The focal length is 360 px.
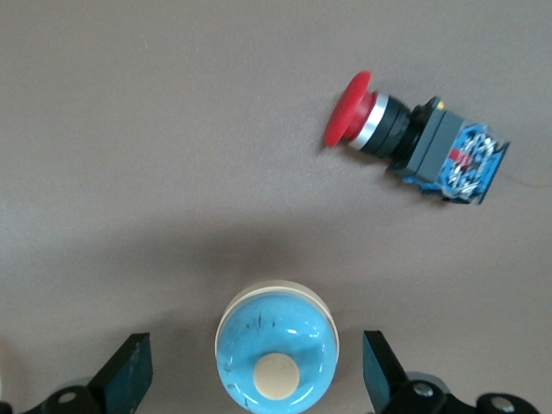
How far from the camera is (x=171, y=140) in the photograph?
19.0cm

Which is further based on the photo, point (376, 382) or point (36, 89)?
point (36, 89)

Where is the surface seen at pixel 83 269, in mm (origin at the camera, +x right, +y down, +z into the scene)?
(-103, 33, 193)

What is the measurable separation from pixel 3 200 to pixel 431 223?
0.228 metres

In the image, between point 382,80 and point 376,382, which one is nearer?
point 376,382

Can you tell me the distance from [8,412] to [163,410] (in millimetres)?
110

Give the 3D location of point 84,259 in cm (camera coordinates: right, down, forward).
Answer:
(-10.2, 2.8, 19.2)

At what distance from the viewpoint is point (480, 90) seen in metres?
0.187

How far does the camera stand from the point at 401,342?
0.634 feet

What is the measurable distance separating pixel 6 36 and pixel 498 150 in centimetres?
25.1

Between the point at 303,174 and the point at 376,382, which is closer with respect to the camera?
the point at 376,382

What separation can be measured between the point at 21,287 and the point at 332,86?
0.647 feet

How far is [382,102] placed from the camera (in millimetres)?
158

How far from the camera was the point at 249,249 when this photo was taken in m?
0.192

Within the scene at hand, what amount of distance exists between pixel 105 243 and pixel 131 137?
58mm

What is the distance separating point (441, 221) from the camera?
0.190 meters

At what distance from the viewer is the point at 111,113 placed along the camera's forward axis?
0.621 feet

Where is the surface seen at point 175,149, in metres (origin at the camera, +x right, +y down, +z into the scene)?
(-0.053, -0.030, 0.190)

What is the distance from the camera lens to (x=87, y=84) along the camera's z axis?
0.189m

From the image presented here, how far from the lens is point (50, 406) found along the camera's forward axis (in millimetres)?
100

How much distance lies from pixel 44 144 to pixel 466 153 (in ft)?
0.692
